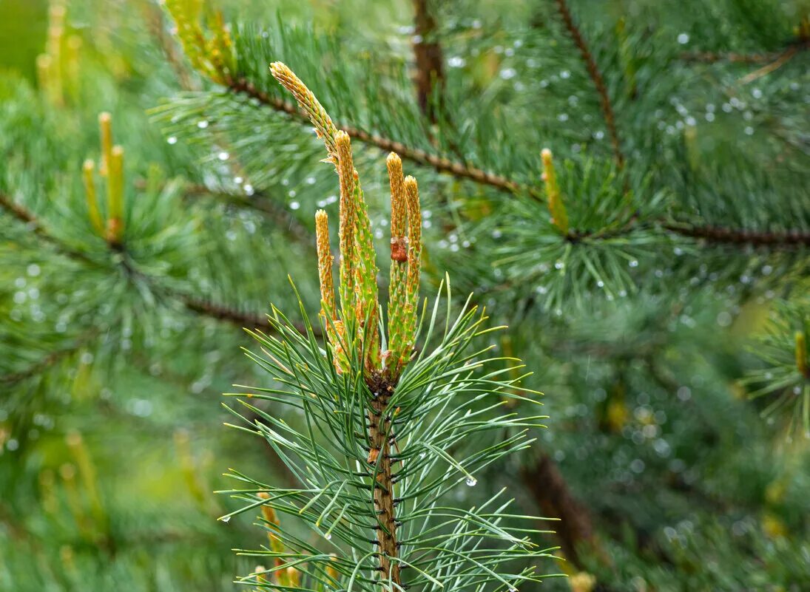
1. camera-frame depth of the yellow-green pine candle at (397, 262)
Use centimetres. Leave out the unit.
42.9
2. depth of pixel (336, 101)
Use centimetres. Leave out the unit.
62.8
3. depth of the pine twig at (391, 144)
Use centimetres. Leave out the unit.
64.2
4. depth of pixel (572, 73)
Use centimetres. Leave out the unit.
67.4
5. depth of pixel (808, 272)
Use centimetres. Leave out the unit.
66.9
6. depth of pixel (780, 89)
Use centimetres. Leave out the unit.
69.2
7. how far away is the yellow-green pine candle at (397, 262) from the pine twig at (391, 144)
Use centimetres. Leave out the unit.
22.5
